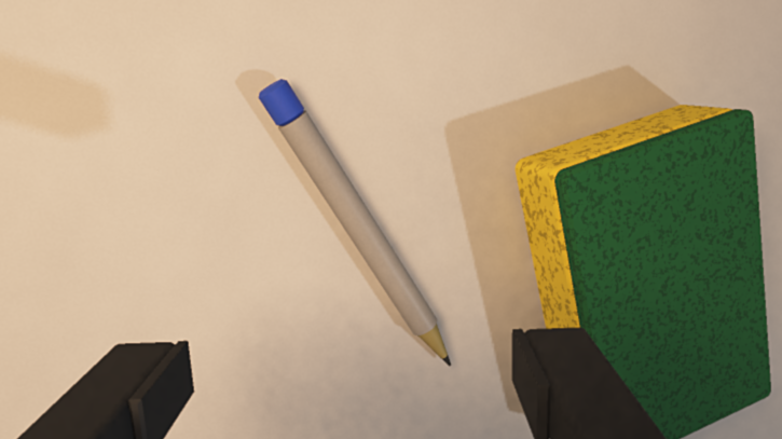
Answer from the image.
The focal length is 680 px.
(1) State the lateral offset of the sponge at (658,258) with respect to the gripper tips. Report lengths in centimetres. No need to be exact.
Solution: 9 cm right to line up with the sponge at (658,258).
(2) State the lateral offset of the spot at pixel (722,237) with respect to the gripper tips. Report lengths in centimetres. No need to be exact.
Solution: 11 cm right to line up with the spot at pixel (722,237).
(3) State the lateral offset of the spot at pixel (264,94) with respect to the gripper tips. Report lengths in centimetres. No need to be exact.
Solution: 3 cm left to line up with the spot at pixel (264,94).
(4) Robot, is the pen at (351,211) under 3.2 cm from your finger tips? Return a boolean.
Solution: false
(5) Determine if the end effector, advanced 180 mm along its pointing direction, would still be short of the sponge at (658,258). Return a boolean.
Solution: false
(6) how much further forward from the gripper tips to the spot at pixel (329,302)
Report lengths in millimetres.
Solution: 84 mm ahead.
